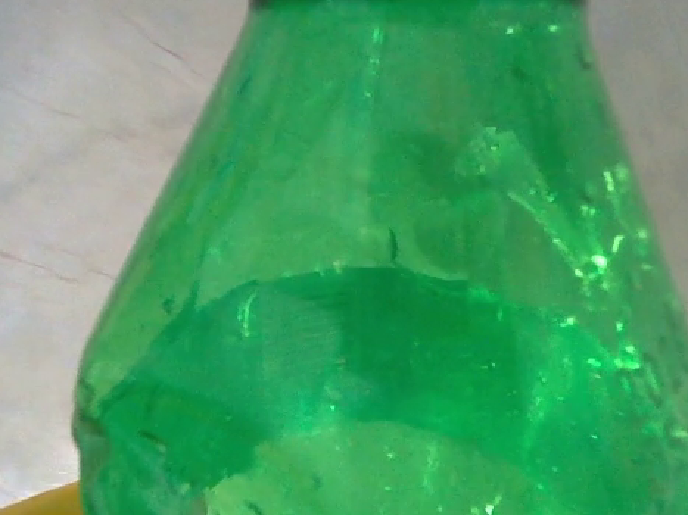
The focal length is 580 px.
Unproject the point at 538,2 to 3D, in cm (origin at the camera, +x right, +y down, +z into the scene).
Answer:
(3.7, -4.9, 11.0)

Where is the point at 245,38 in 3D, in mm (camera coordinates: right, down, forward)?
(-23, -52, 138)

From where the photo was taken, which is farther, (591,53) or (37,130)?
(37,130)

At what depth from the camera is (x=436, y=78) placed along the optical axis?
121 mm

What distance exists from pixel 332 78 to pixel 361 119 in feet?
0.04

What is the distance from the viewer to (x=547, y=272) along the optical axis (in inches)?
4.73

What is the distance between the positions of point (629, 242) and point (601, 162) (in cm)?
1.7

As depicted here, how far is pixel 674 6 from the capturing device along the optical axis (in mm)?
100

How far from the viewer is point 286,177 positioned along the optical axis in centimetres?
13.8

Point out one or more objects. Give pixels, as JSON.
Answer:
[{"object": "green bottle", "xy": [397, 350]}]

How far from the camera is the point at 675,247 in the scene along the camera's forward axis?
0.368 ft

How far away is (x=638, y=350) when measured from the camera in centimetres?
11.9

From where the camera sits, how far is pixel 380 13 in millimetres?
123

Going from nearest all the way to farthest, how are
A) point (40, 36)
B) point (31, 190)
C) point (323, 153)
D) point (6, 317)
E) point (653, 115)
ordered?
point (653, 115)
point (323, 153)
point (40, 36)
point (31, 190)
point (6, 317)

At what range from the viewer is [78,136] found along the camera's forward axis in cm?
17.2

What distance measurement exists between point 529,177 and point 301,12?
62 mm

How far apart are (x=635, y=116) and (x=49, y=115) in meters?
0.16

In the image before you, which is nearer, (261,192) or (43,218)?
(261,192)
